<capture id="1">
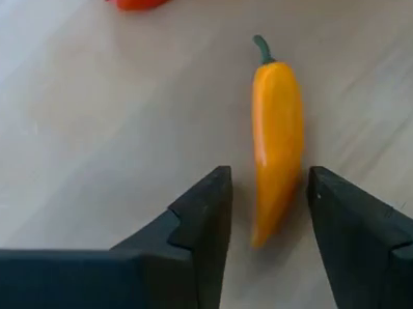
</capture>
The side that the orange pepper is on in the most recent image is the right.
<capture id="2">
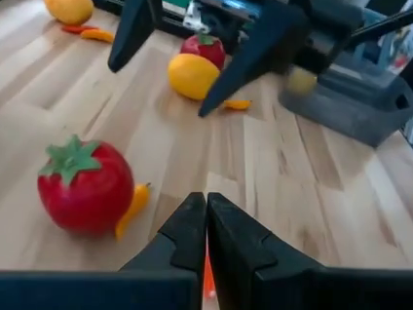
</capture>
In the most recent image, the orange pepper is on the left.
